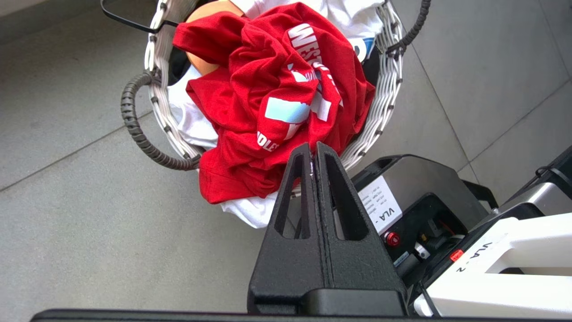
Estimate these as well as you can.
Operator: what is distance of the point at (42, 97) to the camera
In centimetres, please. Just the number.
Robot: 58.3
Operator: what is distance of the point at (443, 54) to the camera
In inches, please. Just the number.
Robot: 34.8
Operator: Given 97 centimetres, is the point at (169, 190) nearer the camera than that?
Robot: Yep.
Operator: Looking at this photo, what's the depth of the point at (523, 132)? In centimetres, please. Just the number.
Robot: 101.7
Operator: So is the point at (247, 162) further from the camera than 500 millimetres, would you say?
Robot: Nope.
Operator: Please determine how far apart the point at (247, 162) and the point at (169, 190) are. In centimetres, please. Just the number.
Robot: 40.4
